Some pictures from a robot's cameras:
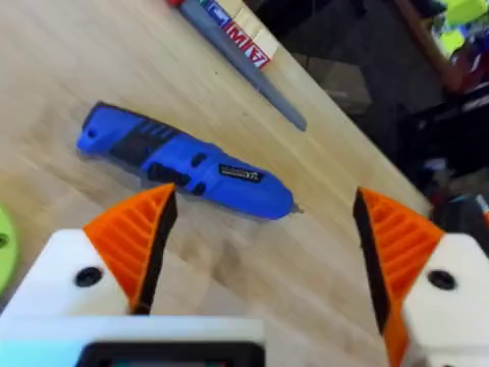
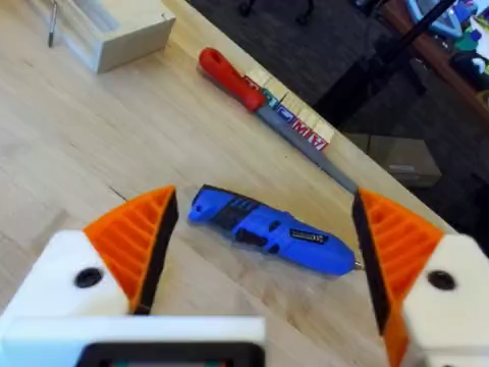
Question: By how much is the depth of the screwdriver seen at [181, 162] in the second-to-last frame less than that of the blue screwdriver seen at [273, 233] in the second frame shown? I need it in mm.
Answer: 94 mm

